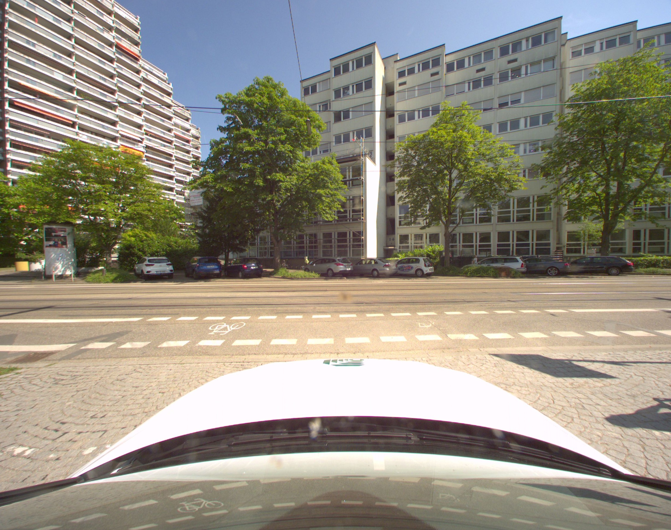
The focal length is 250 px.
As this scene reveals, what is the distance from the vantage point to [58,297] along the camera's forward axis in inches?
395

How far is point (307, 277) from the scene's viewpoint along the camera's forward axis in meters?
16.9

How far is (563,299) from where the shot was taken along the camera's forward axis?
28.3 feet

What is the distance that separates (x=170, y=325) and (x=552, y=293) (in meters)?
12.8

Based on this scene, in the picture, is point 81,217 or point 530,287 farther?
point 81,217

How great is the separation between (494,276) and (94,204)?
90.2 ft

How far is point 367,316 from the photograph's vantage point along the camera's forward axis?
6512 millimetres

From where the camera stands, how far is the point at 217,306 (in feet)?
25.8

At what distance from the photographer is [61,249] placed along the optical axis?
1848 cm

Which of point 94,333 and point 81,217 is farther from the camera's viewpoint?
point 81,217

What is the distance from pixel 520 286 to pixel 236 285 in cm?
1426

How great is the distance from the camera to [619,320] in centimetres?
580

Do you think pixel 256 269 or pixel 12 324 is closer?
pixel 12 324

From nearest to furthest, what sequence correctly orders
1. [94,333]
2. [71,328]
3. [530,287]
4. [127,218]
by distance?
[94,333]
[71,328]
[530,287]
[127,218]

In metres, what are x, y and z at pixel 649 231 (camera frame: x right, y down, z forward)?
(37.67, -3.88, 30.55)

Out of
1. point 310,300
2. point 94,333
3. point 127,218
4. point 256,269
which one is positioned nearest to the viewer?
point 94,333

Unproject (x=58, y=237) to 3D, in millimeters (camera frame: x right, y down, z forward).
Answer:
(-20589, -1881, 18325)

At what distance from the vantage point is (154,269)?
56.4 feet

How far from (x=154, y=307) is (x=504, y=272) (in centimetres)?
1967

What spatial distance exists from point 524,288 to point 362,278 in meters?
9.32

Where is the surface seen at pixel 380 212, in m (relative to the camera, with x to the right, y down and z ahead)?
(4.93, -6.16, 30.77)

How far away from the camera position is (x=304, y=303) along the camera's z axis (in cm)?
816

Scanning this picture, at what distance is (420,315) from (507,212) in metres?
32.9
